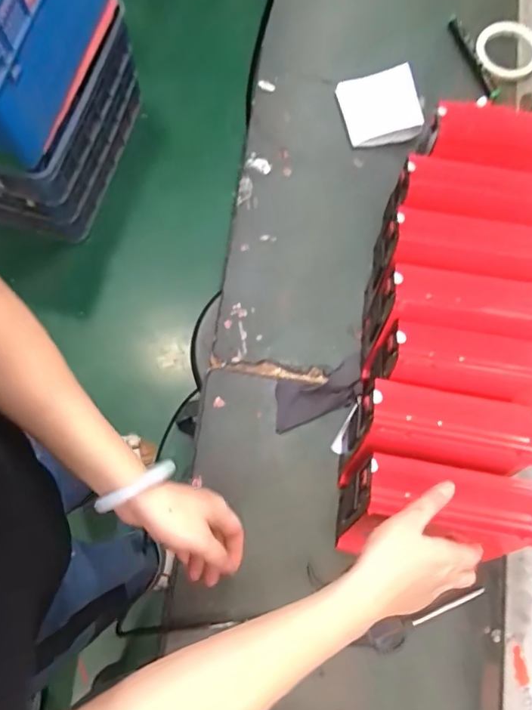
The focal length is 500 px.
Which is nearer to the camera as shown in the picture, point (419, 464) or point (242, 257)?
point (419, 464)

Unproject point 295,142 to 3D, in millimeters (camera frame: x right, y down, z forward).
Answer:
(41, -299, 760)

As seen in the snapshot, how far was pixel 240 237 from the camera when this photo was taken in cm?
70.6

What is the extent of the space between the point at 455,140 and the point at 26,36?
900 millimetres

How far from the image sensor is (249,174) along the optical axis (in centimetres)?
75.1

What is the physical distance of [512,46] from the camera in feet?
2.689

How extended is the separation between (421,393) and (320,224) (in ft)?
1.036

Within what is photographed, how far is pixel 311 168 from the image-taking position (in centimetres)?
75.1

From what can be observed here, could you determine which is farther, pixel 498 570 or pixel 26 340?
pixel 498 570

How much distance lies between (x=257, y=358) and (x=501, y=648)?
1.491ft

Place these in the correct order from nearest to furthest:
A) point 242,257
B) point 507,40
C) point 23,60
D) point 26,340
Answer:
1. point 26,340
2. point 242,257
3. point 507,40
4. point 23,60

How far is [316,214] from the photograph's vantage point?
72.3cm

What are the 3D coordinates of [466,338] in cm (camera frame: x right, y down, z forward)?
(21.7, -1.5, 54.5)

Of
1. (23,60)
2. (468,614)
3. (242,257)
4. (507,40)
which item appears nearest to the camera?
(468,614)

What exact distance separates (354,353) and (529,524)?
0.295m

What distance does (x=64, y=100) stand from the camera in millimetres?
1248

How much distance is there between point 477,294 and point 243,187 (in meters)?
0.357

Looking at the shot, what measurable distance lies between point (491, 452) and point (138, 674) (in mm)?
371

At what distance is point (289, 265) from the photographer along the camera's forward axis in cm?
70.1

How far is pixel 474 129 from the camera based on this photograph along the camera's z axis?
0.601 metres

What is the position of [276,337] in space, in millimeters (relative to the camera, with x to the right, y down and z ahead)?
(13, -20, 666)

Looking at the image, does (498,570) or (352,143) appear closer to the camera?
(498,570)

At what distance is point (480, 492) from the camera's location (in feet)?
1.551
